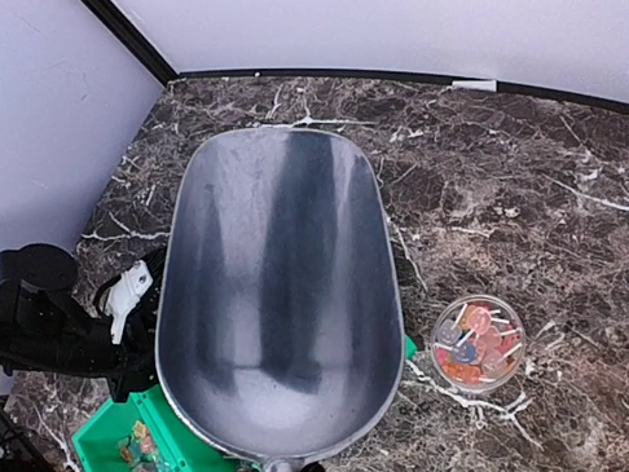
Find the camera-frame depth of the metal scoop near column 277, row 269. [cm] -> 11 cm
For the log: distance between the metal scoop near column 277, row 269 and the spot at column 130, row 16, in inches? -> 32 in
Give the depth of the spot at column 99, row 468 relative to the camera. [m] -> 0.41 m
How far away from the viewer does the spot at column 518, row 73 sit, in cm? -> 51 cm
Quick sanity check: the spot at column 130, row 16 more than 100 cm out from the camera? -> no
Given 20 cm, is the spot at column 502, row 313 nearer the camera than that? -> no
